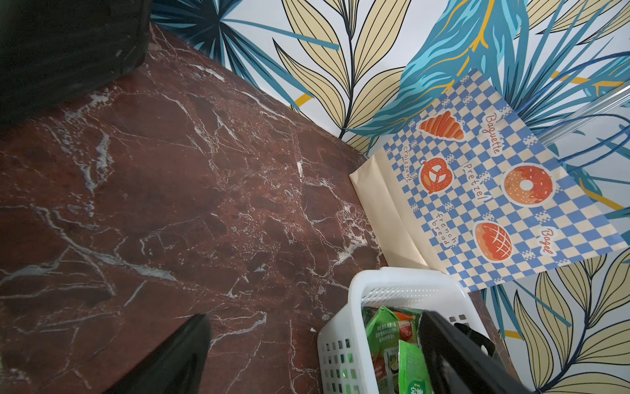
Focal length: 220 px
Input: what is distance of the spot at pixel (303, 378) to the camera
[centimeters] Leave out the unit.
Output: 23.4
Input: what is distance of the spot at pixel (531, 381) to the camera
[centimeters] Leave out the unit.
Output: 58.0
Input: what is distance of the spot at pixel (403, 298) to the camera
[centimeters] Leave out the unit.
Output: 29.4
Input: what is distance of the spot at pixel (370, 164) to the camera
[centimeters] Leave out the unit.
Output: 45.4
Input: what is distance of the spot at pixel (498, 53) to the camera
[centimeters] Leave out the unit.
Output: 48.9
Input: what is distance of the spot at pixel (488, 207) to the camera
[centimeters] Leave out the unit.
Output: 30.6
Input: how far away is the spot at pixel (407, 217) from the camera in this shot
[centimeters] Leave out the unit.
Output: 39.3
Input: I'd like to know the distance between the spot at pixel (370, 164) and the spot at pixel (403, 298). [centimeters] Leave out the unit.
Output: 24.8
